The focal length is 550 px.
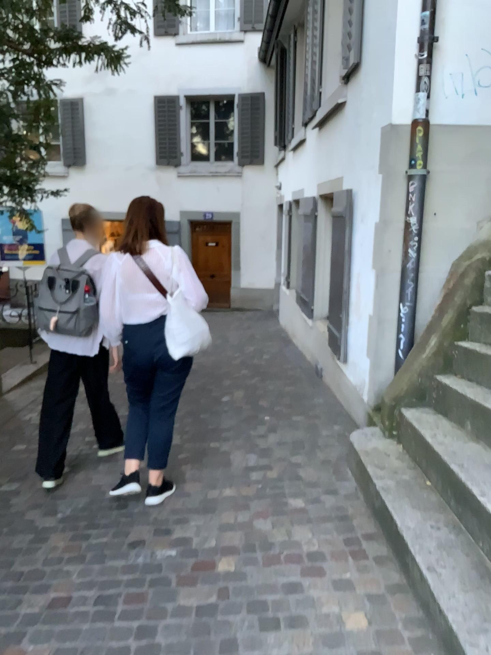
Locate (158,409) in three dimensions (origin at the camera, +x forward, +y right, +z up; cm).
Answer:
(304, -47, -49)

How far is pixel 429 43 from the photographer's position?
132 inches

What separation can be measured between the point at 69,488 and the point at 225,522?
1.07 m

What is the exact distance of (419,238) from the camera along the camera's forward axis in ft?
11.6

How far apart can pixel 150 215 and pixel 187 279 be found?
1.21 feet

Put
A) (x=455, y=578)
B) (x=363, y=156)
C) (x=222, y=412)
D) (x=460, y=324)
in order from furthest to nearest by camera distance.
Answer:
(x=222, y=412), (x=363, y=156), (x=460, y=324), (x=455, y=578)

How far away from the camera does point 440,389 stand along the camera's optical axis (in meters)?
3.31

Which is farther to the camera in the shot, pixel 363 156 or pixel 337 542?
pixel 363 156

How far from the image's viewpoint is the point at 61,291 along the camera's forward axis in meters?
3.17

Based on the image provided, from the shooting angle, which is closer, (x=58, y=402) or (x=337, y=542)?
(x=337, y=542)

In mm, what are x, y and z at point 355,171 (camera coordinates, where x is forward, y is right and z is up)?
(4254, 859, 1152)

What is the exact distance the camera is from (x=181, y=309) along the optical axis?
2768 mm

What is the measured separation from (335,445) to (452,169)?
2002mm

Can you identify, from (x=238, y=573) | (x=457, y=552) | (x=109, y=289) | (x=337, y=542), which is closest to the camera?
(x=457, y=552)

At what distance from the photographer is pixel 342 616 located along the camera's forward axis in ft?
6.85

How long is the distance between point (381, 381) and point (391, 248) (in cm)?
94

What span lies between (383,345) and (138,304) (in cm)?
185

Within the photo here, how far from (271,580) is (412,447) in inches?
47.2

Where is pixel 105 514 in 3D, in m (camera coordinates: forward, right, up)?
(2.95, -0.75, -1.04)

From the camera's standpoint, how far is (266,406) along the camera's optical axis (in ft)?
15.8

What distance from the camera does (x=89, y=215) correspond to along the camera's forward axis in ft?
11.0

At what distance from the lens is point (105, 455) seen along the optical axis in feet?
12.4

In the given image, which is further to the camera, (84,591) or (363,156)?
(363,156)
